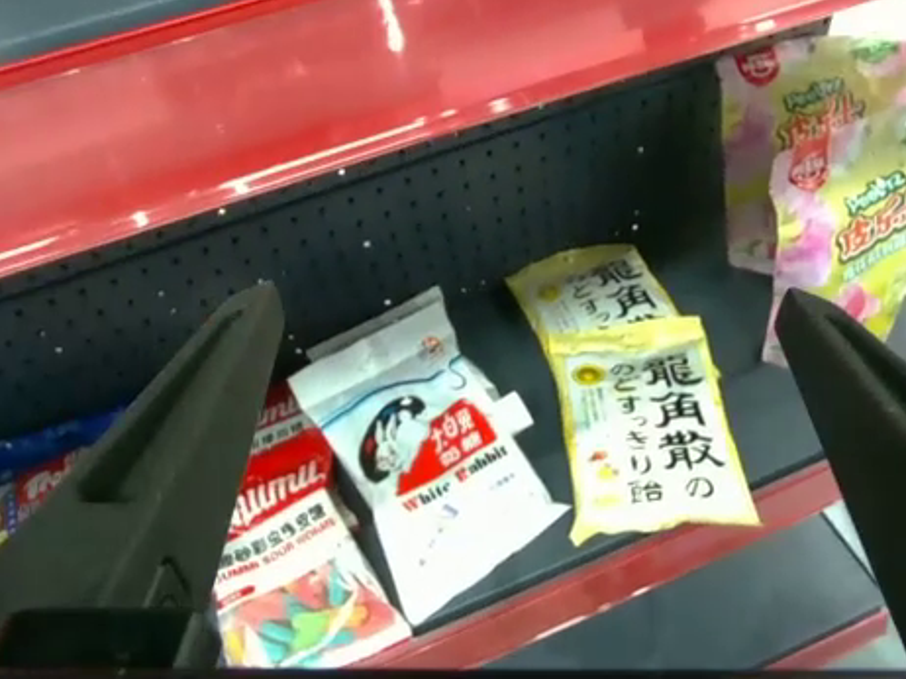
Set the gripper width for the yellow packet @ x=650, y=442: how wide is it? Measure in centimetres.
My estimate is 12.3 cm.
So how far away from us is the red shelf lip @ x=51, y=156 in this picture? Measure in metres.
I'd estimate 0.137 m.
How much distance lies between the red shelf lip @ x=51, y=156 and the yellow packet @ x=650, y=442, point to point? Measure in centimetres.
Roughly 42.7 cm.
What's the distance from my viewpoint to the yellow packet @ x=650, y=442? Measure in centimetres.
Maybe 48.7 cm.
